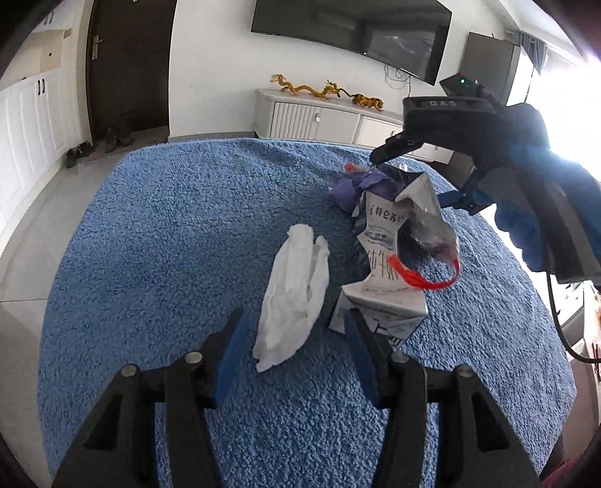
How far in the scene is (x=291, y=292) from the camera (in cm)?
13.1

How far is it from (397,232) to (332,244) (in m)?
0.057

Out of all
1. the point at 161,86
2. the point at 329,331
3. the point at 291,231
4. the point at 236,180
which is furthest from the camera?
the point at 161,86

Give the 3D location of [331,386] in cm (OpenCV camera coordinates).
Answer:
(1.9, 7.7, 11.6)

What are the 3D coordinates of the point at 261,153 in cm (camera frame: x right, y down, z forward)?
(-4.9, -13.6, 29.2)

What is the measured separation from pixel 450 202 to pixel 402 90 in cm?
191.6

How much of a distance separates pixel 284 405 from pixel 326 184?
0.765ft

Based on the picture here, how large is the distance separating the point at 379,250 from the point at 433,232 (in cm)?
5.1

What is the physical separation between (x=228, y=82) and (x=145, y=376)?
156.1 cm

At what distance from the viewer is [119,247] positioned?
149 millimetres

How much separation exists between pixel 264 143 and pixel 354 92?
154.2cm

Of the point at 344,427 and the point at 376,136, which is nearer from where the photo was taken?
the point at 344,427

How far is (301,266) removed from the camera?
14.7 cm

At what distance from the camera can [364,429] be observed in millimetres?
98

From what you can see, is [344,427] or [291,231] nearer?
[344,427]

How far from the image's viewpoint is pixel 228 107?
4.032ft

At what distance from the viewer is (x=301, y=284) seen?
13.6 centimetres

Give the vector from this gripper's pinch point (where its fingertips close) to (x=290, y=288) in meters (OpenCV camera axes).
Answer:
(-0.004, -0.014, 0.002)

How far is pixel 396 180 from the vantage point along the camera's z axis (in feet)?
0.614

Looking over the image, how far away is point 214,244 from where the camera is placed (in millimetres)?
172

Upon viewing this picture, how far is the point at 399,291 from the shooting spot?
0.120 metres

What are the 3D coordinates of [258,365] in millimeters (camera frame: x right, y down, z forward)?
(-20, 59, 109)

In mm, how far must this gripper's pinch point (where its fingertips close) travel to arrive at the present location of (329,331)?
28

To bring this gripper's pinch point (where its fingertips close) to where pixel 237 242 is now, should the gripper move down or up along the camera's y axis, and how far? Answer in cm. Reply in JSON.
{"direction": "up", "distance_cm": 4.3}

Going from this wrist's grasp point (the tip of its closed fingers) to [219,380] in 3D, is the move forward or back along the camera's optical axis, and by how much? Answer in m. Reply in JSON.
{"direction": "back", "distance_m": 0.061}

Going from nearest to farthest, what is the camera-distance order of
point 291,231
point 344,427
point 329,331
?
point 344,427
point 329,331
point 291,231

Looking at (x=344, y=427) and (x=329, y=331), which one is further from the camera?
(x=329, y=331)
